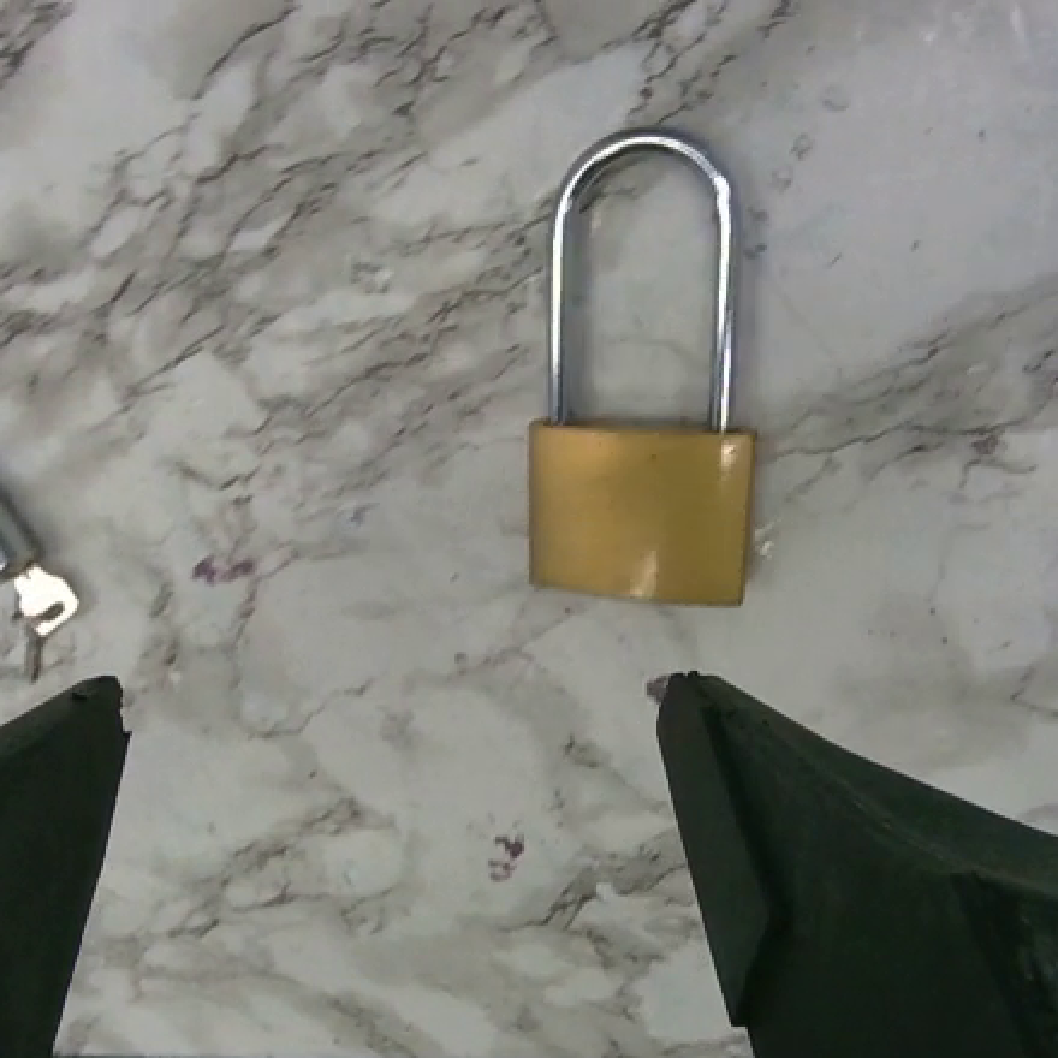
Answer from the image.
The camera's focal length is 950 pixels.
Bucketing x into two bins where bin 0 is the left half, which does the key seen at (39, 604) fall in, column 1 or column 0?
column 0
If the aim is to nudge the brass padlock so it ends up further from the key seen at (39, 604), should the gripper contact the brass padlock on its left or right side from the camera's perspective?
left
